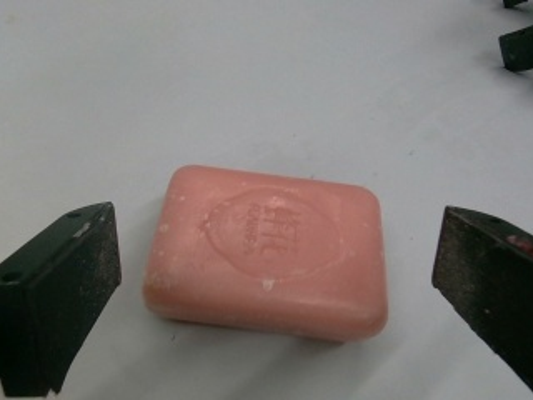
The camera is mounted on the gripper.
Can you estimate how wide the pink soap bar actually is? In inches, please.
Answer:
2.0 inches
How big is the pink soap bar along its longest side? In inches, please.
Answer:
2.9 inches
